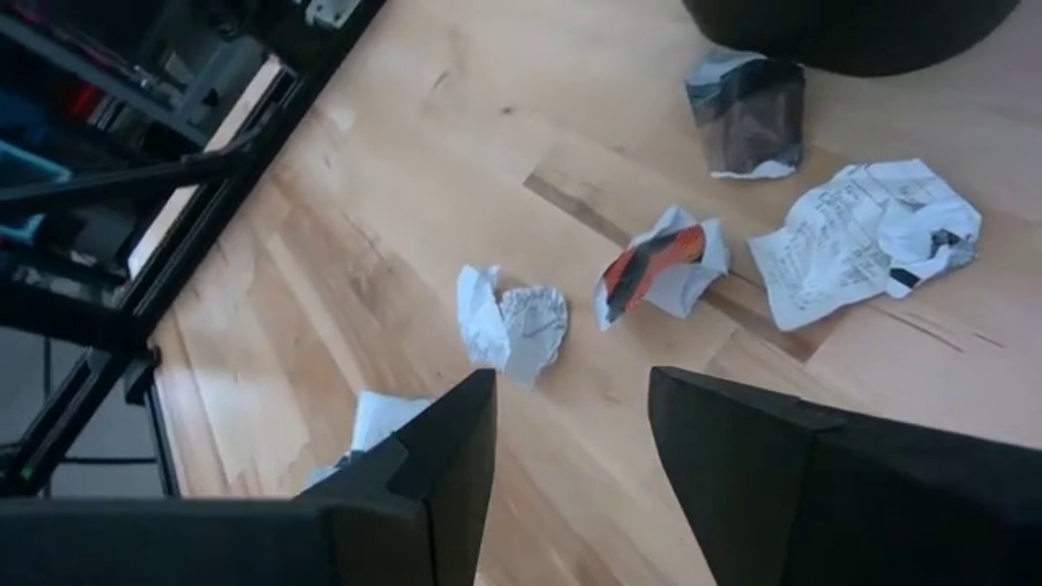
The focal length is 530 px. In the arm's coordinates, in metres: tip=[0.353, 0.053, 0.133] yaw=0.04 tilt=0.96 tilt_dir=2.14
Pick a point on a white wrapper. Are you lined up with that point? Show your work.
White wrapper: pixel (880, 236)
Where the gripper would land if lowered vertically: (749, 459)
Error right in the picture: about 0.065 m
Error up in the picture: about 0.078 m
Picture right, in the arm's axes = (cos(yaw), sin(yaw)) = (cos(0.04), sin(0.04)) = (0.999, 0.040)
Picture up, in the arm's axes = (-sin(yaw), cos(yaw)) = (-0.040, 0.999)
Move = error right * picture right + error up * picture up = 0.065 * (0.999, 0.040) + 0.078 * (-0.040, 0.999) = (0.062, 0.081) m
Goal = tip + move = (0.353, 0.053) + (0.062, 0.081) = (0.415, 0.134) m
Distance to move = sqrt(0.062^2 + 0.081^2) = 0.102 m
Lined up (within 0.02 m)? 0.102 >= 0.02, so no
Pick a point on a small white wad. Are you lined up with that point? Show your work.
Small white wad: pixel (515, 323)
Where the gripper would land if lowered vertically: (749, 459)
Error right in the picture: about -0.093 m
Error up in the picture: about 0.071 m
Picture right, in the arm's axes = (cos(yaw), sin(yaw)) = (cos(0.04), sin(0.04)) = (0.999, 0.040)
Picture up, in the arm's axes = (-sin(yaw), cos(yaw)) = (-0.040, 0.999)
Move = error right * picture right + error up * picture up = -0.093 * (0.999, 0.040) + 0.071 * (-0.040, 0.999) = (-0.096, 0.067) m
Goal = tip + move = (0.353, 0.053) + (-0.096, 0.067) = (0.257, 0.120) m
Distance to move = sqrt((-0.096)^2 + 0.067^2) = 0.117 m
Lined up (within 0.02 m)? 0.117 >= 0.02, so no
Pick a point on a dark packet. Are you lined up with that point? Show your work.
Dark packet: pixel (746, 114)
Where the gripper would land if lowered vertically: (749, 459)
Error right in the picture: about 0.029 m
Error up in the picture: about 0.151 m
Picture right, in the arm's axes = (cos(yaw), sin(yaw)) = (cos(0.04), sin(0.04)) = (0.999, 0.040)
Picture up, in the arm's axes = (-sin(yaw), cos(yaw)) = (-0.040, 0.999)
Move = error right * picture right + error up * picture up = 0.029 * (0.999, 0.040) + 0.151 * (-0.040, 0.999) = (0.023, 0.152) m
Goal = tip + move = (0.353, 0.053) + (0.023, 0.152) = (0.376, 0.205) m
Distance to move = sqrt(0.023^2 + 0.152^2) = 0.154 m
Lined up (within 0.02 m)? 0.154 >= 0.02, so no
